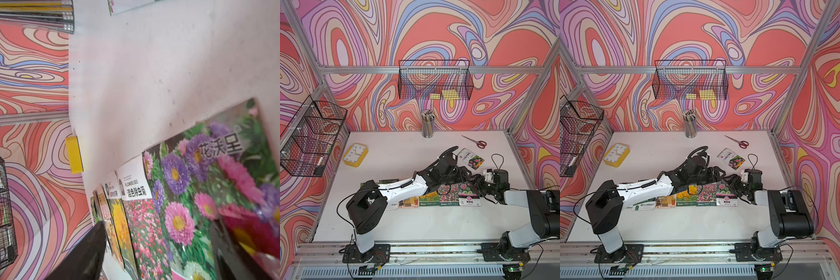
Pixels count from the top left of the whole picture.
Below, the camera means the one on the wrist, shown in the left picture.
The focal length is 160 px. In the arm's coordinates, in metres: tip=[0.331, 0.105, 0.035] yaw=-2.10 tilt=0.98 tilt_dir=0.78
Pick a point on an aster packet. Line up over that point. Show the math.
Aster packet: at (210, 184)
Going straight down, the gripper lands at: (194, 210)
Error right in the picture ≈ 0.011 m
Error up in the picture ≈ 0.025 m
Picture right, in the arm's axes = (cos(yaw), sin(yaw)) = (cos(-2.10), sin(-2.10)) = (-0.505, -0.863)
Picture up, in the arm's axes = (-sin(yaw), cos(yaw)) = (0.863, -0.505)
Move = error right · picture right + error up · picture up = 0.011 · (-0.505, -0.863) + 0.025 · (0.863, -0.505) = (0.016, -0.022) m
New position = tip + move = (0.331, 0.105) + (0.016, -0.022) = (0.347, 0.083) m
Distance to move = √(0.016² + (-0.022)²) = 0.027 m
Lined up already (within 0.02 m)? 0.027 ≥ 0.02, so no
